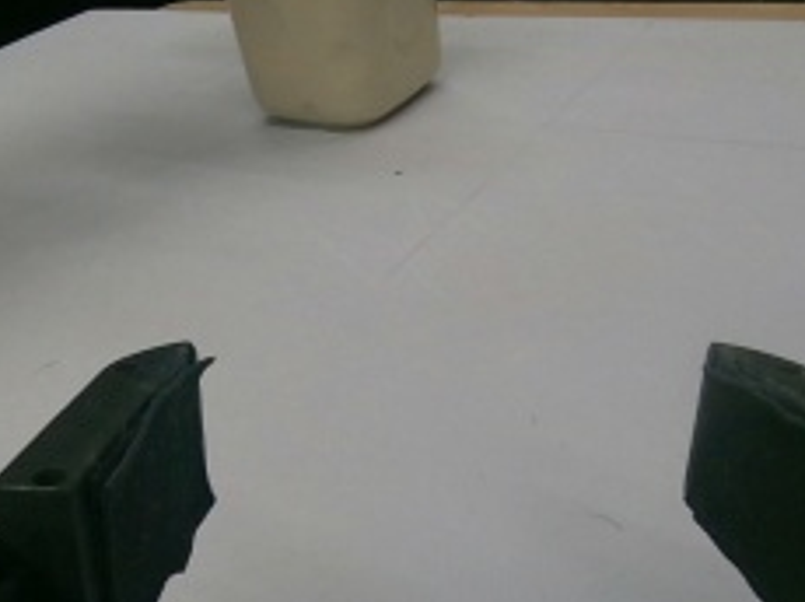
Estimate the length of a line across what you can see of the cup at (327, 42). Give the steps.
Actual size: about 9.7 cm
Edge pixels: (239, 42), (439, 42)
Size in the image = 439 - 239 = 200 px
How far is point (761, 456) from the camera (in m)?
0.087
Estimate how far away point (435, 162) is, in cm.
32.6
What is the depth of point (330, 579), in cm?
17.0
